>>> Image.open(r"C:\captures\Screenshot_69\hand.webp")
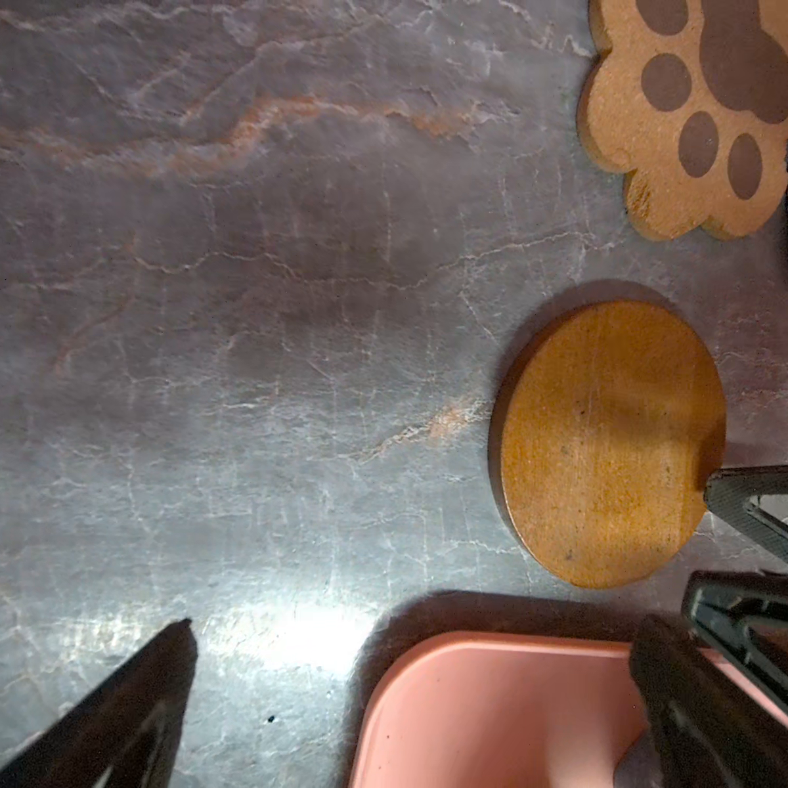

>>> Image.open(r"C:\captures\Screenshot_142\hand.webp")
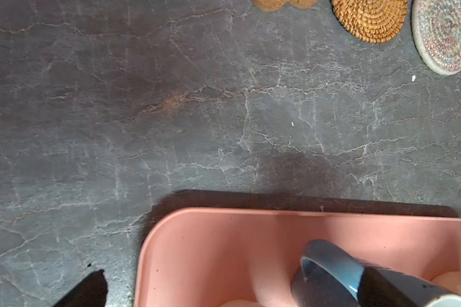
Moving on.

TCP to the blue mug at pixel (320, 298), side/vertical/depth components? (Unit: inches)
The fingertips need to go 2.5 inches right, 3.5 inches down and 2.1 inches forward.

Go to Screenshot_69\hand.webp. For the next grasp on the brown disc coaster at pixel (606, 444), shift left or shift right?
Pretty sure it's right.

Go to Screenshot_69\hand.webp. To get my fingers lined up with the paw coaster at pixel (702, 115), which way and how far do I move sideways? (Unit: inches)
4.7 inches right, roughly.

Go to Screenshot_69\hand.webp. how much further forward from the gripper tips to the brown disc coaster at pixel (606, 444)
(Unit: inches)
3.5 inches in the pointing direction.

